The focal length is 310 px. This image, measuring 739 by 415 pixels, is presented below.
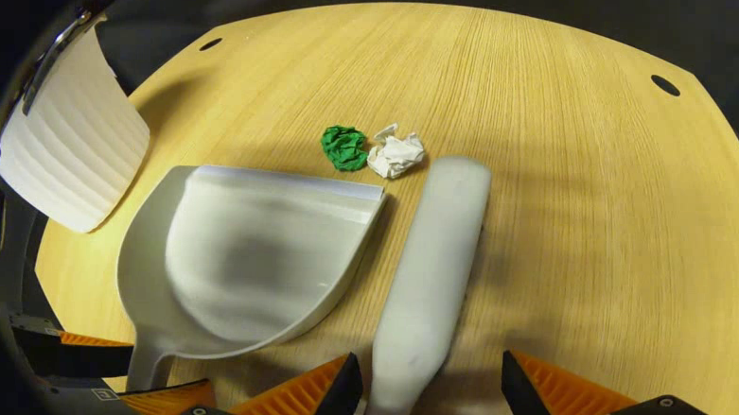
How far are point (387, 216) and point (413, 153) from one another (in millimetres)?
55

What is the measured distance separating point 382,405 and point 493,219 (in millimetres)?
135

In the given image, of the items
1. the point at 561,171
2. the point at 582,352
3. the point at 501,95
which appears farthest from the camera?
the point at 501,95

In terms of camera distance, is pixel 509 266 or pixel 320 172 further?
pixel 320 172

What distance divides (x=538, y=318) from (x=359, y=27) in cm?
42.3

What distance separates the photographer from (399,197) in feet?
0.646

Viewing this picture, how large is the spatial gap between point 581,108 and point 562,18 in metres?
0.264

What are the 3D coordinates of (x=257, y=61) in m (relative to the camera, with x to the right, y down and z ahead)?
(-0.156, -0.217, 0.339)

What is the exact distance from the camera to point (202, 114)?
29.9 cm

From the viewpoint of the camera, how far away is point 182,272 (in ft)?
0.650

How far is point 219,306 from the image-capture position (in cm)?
18.0

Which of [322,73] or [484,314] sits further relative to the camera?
[322,73]

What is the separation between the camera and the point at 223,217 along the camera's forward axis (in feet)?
0.700

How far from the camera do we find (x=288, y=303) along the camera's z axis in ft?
0.570

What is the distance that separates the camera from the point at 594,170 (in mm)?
178

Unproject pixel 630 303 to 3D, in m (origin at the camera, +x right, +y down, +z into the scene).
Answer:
(0.159, 0.067, 0.126)

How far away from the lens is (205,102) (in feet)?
1.025

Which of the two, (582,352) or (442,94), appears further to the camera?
(442,94)

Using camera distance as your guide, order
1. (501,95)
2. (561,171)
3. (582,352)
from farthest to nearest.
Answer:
(501,95) → (561,171) → (582,352)

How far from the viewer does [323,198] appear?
0.204m

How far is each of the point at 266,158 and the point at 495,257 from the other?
0.626ft

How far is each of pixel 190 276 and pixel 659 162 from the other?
402mm

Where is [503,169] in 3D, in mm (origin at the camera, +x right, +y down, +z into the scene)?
(91, -31, 192)
